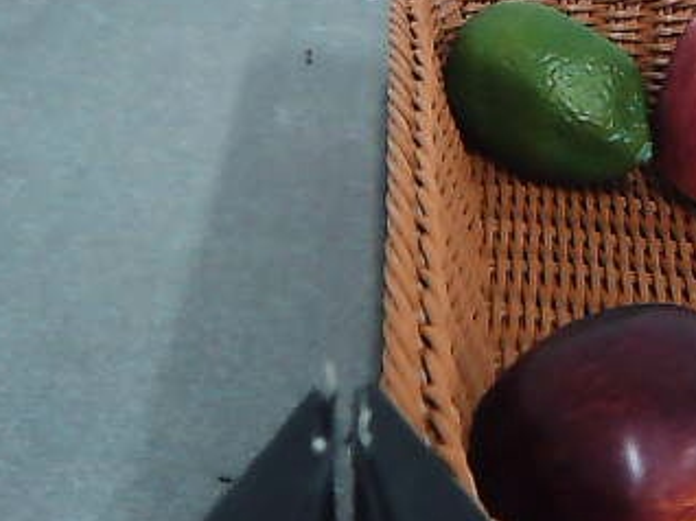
(1) Is the dark red fruit at x=638, y=438 at a shallower depth than the spot at x=377, y=189? Yes or no?
Solution: Yes
(2) What depth would a depth sensor at the camera report for the spot at x=664, y=106 in inches?
Solution: 13.8
(3) Length of the straight line joining the spot at x=230, y=143 and the spot at x=664, y=106 in inches?
Solution: 6.6
(4) please estimate depth for the spot at x=71, y=108
Use inches.
Solution: 16.0
(5) Relative to the camera, is the spot at x=565, y=386 farther off than the spot at x=230, y=143? Yes or no?
Solution: No
(6) From the camera's viewpoint, is the spot at x=379, y=160 closer in than the spot at x=386, y=265? Yes or no?
Solution: No
(7) Please determine how far apart the spot at x=377, y=189 and the dark red fruit at x=638, y=438 are. Use inches.
Solution: 7.7
